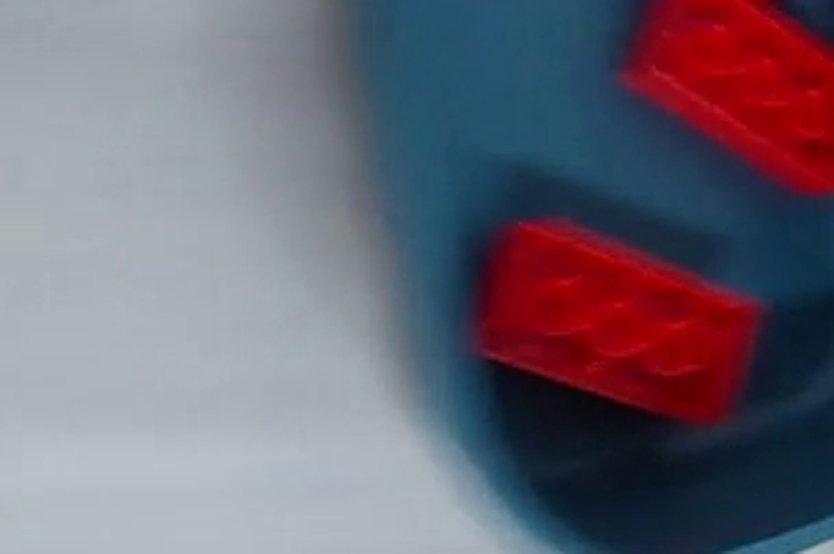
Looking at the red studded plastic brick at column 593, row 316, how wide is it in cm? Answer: Maybe 3.5 centimetres.
